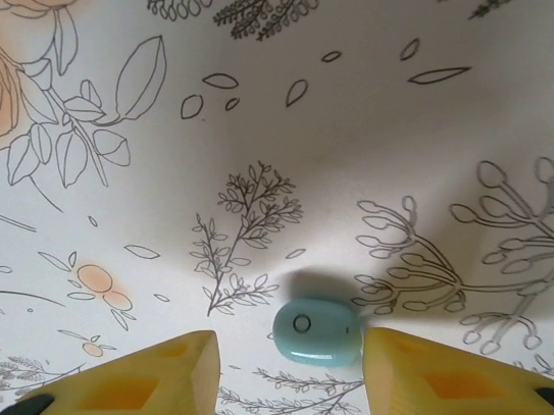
What distance is the surface at [6, 234] from the camera at? A rough figure will do. Use a full sentence.

Along the camera's viewing axis, the surface at [6, 234] is 119 mm out.

The surface at [210, 223] is how far from the camera? A rough figure will do. Use a full sentence.

The camera sees the surface at [210, 223] at a depth of 95 mm.

the depth at the surface at [409, 295]? A rough figure will do. Use a full sentence.

The camera sees the surface at [409, 295] at a depth of 92 mm.

Estimate how far the surface at [208, 86] lies from the surface at [484, 93] in the physical scene. A rough figure will do. Use a full sentence.

The 3D distance between the surface at [484, 93] and the surface at [208, 86] comes to 48 mm.

Depth to the surface at [167, 377], please. A rough figure will do. Use a full sentence.

In camera coordinates, the surface at [167, 377] has a depth of 70 mm.

Please tell me whether the surface at [484, 93] or the surface at [267, 313] is farther from the camera. Use a full sentence.

Of the surface at [484, 93] and the surface at [267, 313], the camera is farther from the surface at [267, 313].

So is the surface at [208, 86] further from the camera than 160 mm, would you say? Reply YES or NO.

NO

